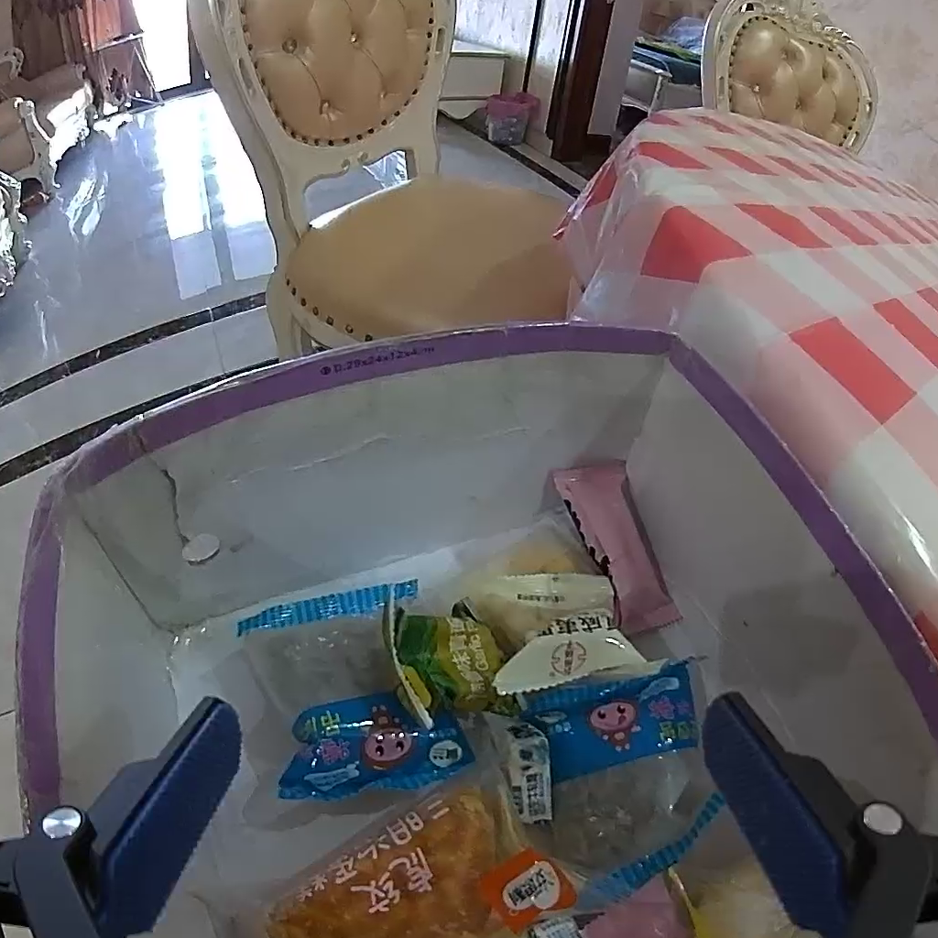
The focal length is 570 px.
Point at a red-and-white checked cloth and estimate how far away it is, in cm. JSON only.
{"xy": [934, 353], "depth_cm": 23.3}
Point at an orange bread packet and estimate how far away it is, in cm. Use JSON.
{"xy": [383, 894], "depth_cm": 15.0}
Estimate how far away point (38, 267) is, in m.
1.52
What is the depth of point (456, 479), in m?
0.25
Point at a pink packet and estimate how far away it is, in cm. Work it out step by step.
Pixel: (613, 536)
Edges: (585, 465), (646, 632)
Apparent size = sqrt((646 - 585)**2 + (632 - 465)**2) = 178 px
Real size ~ 8.6 cm
Depth = focal length * real size / apparent size = 570 * 8.6 / 178 = 27.5 cm
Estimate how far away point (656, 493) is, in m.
0.26
